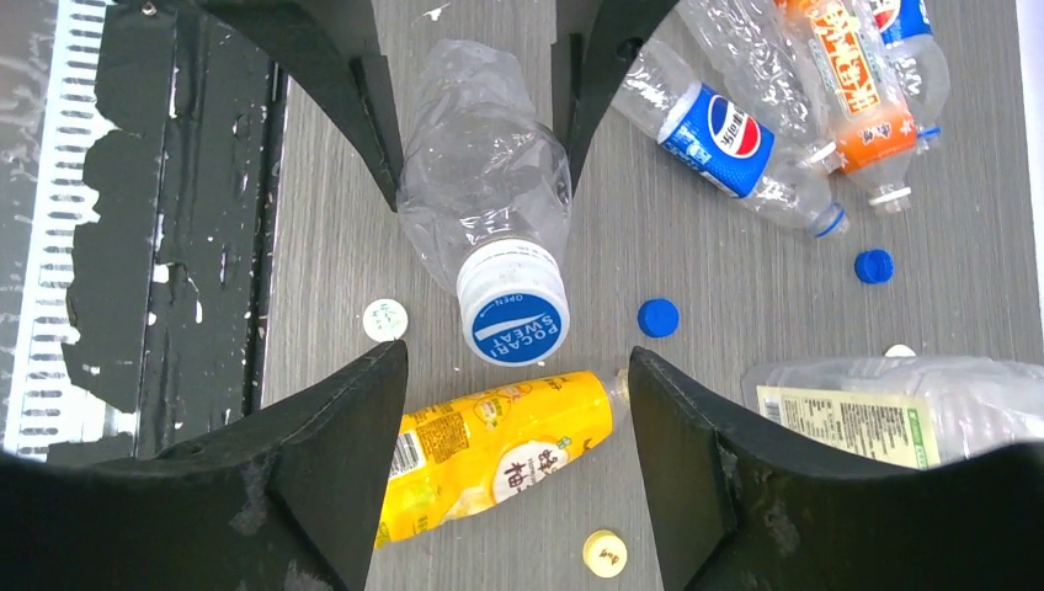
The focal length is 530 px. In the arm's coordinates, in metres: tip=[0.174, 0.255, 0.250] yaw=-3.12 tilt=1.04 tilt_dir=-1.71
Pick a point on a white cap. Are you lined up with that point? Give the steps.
White cap: at (509, 280)
Going straight down, the gripper lands at: (513, 357)
Gap right in the picture ≈ -0.005 m
Gap up in the picture ≈ 0.019 m
Picture right, in the arm's axes = (cos(yaw), sin(yaw)) = (cos(-3.12), sin(-3.12)) = (-1.000, -0.022)
Picture up, in the arm's axes = (-sin(yaw), cos(yaw)) = (0.022, -1.000)
Move = gap right × picture right + gap up × picture up = -0.005 × (-1.000, -0.022) + 0.019 × (0.022, -1.000) = (0.005, -0.019) m
Target = tip + move = (0.174, 0.255) + (0.005, -0.019) = (0.179, 0.236) m
Distance to move = √(0.005² + (-0.019)²) = 0.01965 m
Lined up (within 0.02 m)? 0.01965 < 0.02, so yes
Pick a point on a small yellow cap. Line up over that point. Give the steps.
Small yellow cap: at (603, 547)
Going straight down, the gripper lands at: (513, 357)
Gap right in the picture ≈ 0.124 m
Gap up in the picture ≈ -0.129 m
Picture right, in the arm's axes = (cos(yaw), sin(yaw)) = (cos(-3.12), sin(-3.12)) = (-1.000, -0.022)
Picture up, in the arm's axes = (-sin(yaw), cos(yaw)) = (0.022, -1.000)
Move = gap right × picture right + gap up × picture up = 0.124 × (-1.000, -0.022) + (-0.129) × (0.022, -1.000) = (-0.127, 0.126) m
Target = tip + move = (0.174, 0.255) + (-0.127, 0.126) = (0.047, 0.381) m
Distance to move = √((-0.127)² + 0.126²) = 0.179 m
Lined up already (within 0.02 m)? 0.179 ≥ 0.02, so no
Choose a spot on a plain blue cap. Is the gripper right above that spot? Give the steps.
Plain blue cap: at (658, 313)
Going straight down, the gripper lands at: (513, 357)
Gap right in the picture ≈ 0.168 m
Gap up in the picture ≈ 0.041 m
Picture right, in the arm's axes = (cos(yaw), sin(yaw)) = (cos(-3.12), sin(-3.12)) = (-1.000, -0.022)
Picture up, in the arm's axes = (-sin(yaw), cos(yaw)) = (0.022, -1.000)
Move = gap right × picture right + gap up × picture up = 0.168 × (-1.000, -0.022) + 0.041 × (0.022, -1.000) = (-0.167, -0.045) m
Target = tip + move = (0.174, 0.255) + (-0.167, -0.045) = (0.007, 0.210) m
Distance to move = √((-0.167)² + (-0.045)²) = 0.173 m
Lined up (within 0.02 m)? 0.173 ≥ 0.02, so no
